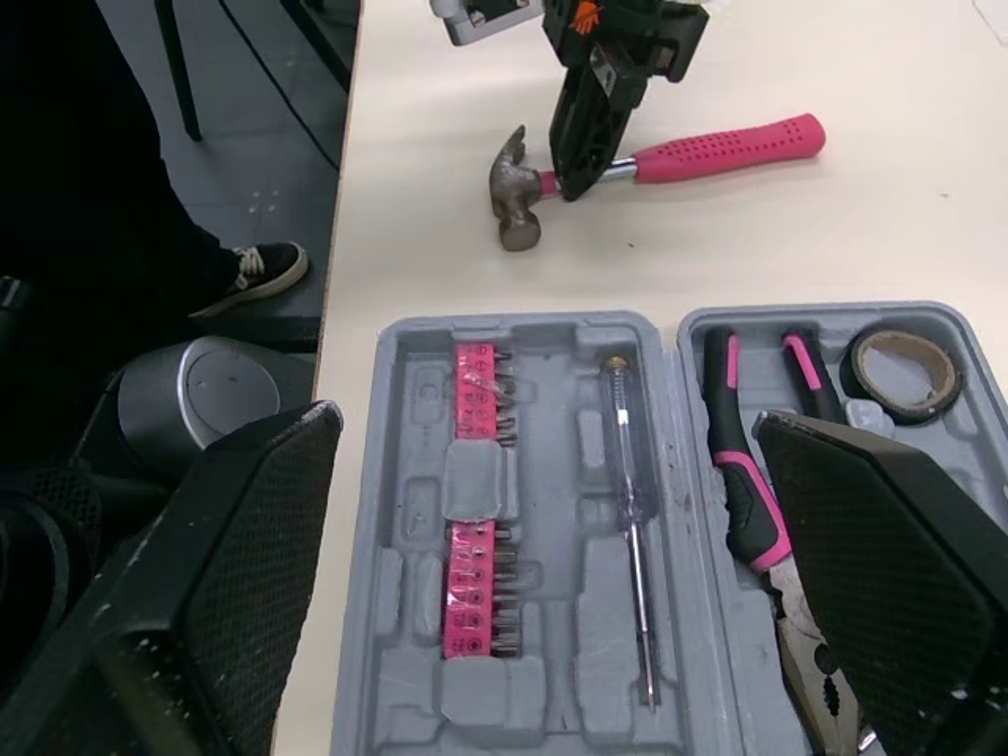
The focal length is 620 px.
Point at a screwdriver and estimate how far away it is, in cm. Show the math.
Location: (618, 378)
Opposite edges: (618, 356), (653, 710)
Span in pixels = √((653 − 618)² + (710 − 356)²) = 356 px
True span ≈ 13.0 cm
Depth = focal length × true span / span in pixels = 620 × 13.0 / 356 = 22.6 cm
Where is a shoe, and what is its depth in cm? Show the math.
Location: (271, 268)
Opposite edges: (235, 249), (253, 300)
Span in pixels = √((253 − 235)² + (300 − 249)²) = 54 px
True span ≈ 9.4 cm
Depth = focal length × true span / span in pixels = 620 × 9.4 / 54 = 107.9 cm
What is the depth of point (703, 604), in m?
0.20
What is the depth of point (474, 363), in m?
0.26
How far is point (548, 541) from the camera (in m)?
0.23
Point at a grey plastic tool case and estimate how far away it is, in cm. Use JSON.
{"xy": [561, 700], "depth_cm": 20.2}
